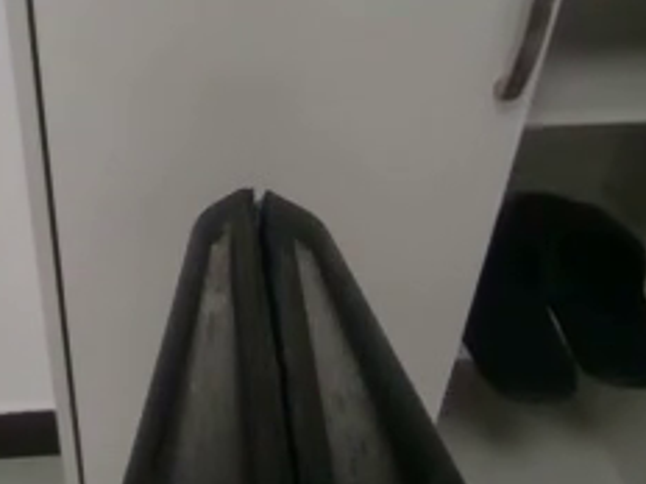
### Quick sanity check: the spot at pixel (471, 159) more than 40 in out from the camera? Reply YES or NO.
NO

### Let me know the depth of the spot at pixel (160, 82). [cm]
45.0 cm

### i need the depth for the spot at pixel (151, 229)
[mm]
506 mm

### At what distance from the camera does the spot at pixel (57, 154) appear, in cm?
45.6 cm

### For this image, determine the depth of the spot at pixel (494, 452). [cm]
99.3 cm

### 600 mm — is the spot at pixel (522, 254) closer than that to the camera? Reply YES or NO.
NO

